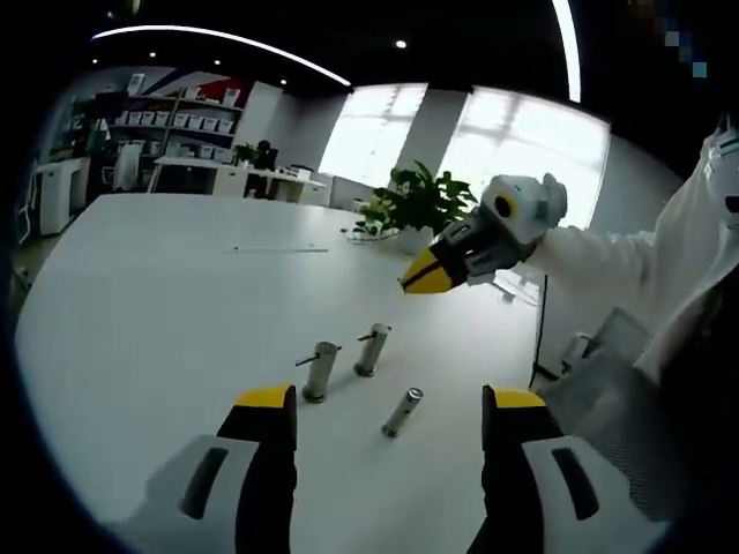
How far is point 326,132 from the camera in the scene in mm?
3978

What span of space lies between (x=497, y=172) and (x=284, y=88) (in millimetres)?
5091

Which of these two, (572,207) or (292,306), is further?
(572,207)

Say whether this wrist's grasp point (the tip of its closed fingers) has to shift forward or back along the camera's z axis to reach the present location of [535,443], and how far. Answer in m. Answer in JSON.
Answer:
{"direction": "back", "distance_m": 0.062}

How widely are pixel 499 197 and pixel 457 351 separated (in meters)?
0.281

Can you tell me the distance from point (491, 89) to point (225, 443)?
3425mm

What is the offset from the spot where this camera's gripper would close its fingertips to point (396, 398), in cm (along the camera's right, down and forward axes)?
(1.0, 7.7, 14.2)

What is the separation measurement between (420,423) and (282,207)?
3.300ft

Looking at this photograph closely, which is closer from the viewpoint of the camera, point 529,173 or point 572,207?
point 572,207

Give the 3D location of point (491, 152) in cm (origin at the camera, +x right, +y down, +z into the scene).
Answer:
(118.8, -143.9, 227.5)

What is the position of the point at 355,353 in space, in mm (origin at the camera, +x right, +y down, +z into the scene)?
(-39, 95, 308)

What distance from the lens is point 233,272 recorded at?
0.366 meters

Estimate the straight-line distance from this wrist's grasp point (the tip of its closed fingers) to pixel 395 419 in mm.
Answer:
113

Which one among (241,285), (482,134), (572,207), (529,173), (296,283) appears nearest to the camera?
(241,285)

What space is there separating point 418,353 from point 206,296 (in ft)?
1.083

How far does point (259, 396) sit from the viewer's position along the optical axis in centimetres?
8.7

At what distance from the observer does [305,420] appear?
0.621 ft

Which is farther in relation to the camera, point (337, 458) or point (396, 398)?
point (396, 398)

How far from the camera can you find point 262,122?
4.039 m

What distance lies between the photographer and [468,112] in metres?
2.340

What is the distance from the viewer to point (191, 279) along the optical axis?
11.52 inches

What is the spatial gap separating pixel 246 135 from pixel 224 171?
2821 millimetres

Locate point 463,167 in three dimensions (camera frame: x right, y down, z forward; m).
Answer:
(0.903, -1.306, 2.493)

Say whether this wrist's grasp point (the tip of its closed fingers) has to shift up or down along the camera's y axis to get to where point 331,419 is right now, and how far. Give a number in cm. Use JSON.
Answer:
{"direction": "down", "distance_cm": 7.4}

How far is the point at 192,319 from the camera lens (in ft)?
0.756

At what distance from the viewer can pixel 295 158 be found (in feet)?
14.948

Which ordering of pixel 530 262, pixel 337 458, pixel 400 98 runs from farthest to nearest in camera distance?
pixel 400 98
pixel 530 262
pixel 337 458
